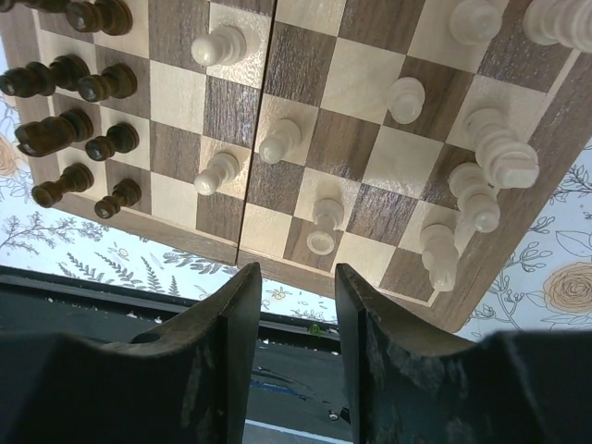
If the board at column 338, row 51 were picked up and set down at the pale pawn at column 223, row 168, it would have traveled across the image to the left.
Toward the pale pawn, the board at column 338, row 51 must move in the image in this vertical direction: down.
